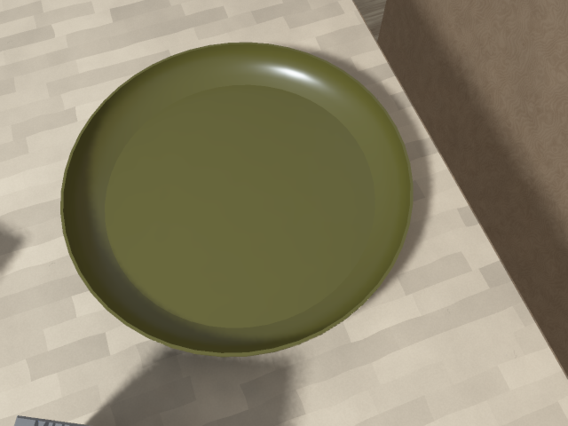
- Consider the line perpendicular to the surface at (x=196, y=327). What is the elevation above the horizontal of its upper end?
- 63 degrees
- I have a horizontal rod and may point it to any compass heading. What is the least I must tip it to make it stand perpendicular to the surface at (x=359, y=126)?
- 58 degrees
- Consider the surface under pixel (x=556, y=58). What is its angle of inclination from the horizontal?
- 90 degrees
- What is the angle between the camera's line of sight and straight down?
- 25 degrees
